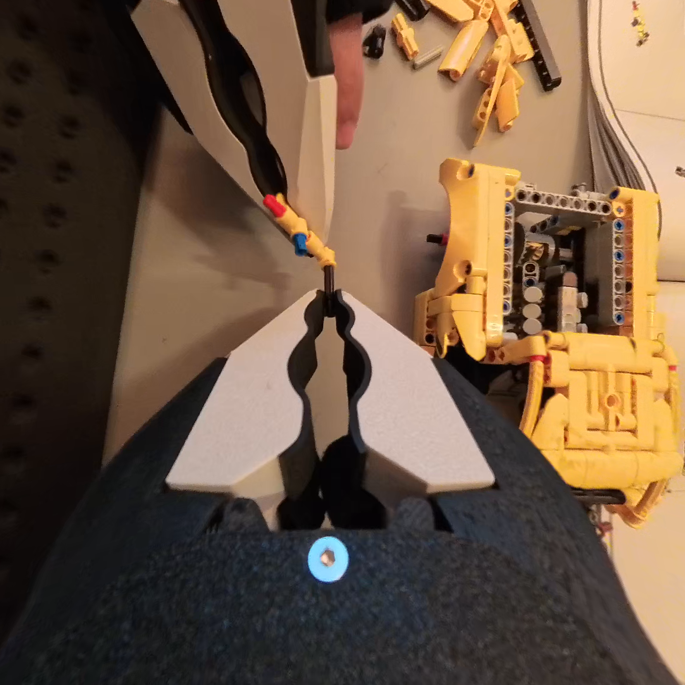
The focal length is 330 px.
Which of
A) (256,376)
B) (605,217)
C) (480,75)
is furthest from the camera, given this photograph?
(480,75)

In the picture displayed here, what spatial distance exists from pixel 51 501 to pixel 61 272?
0.333 ft

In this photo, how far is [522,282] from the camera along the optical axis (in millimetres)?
188

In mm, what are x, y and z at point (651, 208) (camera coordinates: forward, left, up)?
(174, -160, 70)

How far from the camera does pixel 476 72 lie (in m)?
0.211

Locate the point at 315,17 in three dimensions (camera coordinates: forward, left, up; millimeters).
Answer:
(89, 8, 91)

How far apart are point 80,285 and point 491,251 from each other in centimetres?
19.1

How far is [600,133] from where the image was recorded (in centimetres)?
21.6

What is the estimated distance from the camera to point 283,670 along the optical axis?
4.1 cm

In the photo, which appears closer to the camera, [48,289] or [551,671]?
[551,671]

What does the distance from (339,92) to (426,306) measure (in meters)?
0.107

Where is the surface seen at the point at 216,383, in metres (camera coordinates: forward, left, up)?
(0.087, 0.033, -0.011)

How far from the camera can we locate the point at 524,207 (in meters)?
0.168

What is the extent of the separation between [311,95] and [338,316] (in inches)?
2.89

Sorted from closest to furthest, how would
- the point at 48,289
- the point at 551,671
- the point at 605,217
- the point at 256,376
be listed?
the point at 551,671 < the point at 256,376 < the point at 48,289 < the point at 605,217

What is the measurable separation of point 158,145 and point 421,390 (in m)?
0.190

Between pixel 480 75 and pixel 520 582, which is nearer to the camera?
pixel 520 582

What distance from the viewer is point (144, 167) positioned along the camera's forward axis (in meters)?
0.169

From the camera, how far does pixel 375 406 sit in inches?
3.18

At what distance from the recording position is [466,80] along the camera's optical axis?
0.210 metres

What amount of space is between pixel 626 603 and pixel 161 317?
189mm

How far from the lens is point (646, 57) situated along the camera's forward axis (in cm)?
23.1

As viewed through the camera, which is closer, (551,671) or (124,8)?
(551,671)
